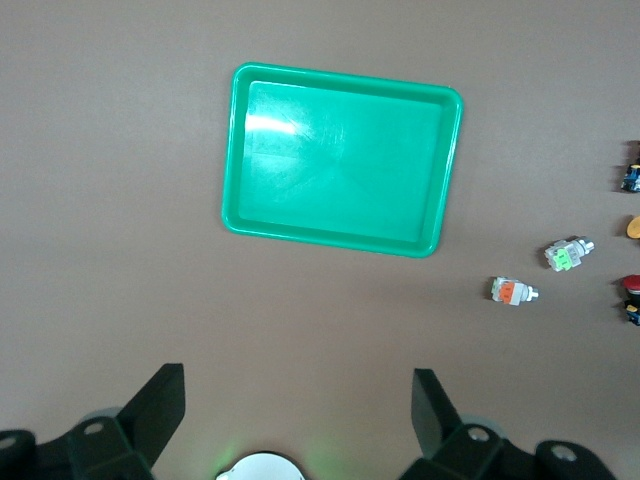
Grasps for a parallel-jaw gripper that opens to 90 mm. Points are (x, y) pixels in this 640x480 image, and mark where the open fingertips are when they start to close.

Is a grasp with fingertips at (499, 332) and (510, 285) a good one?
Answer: No

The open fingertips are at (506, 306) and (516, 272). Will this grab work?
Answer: Yes

